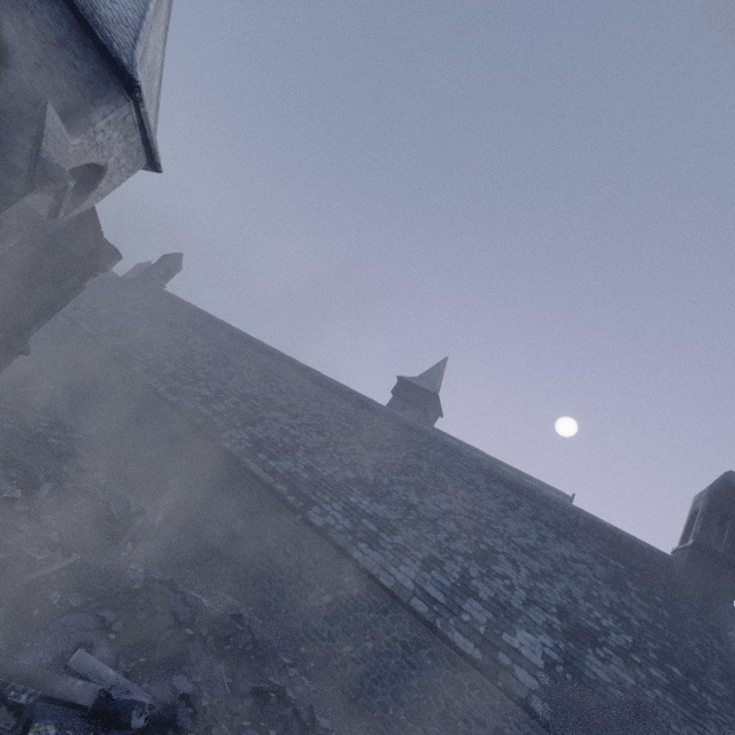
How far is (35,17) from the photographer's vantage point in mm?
5754

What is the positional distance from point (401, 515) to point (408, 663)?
4091mm

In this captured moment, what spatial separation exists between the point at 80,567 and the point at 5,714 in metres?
3.38

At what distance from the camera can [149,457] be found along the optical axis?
14.6 metres

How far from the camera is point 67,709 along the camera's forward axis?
4.09 m

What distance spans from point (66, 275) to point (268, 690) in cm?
965

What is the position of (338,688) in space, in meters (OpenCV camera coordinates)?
(-0.71, 7.75, 8.88)

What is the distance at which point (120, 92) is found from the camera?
6938mm

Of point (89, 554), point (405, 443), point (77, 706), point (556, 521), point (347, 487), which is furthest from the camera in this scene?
point (405, 443)

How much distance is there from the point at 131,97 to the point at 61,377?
17787 mm

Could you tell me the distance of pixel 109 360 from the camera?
18906 mm

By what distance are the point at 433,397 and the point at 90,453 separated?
82.4ft

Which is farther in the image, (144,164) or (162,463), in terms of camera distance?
(162,463)

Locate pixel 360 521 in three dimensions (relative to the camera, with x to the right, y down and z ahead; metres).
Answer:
(-0.23, 4.85, 11.54)

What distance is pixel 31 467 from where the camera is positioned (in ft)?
28.7

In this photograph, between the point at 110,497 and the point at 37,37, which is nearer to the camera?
the point at 37,37

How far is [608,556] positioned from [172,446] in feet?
53.8

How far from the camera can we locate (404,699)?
27.6ft

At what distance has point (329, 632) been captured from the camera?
9562mm

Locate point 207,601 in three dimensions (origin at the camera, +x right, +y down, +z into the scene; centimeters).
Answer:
(-380, 554, 872)

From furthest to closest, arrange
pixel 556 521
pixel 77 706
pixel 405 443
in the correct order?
pixel 405 443 → pixel 556 521 → pixel 77 706

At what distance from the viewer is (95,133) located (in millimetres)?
7035

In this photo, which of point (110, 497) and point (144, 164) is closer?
point (144, 164)
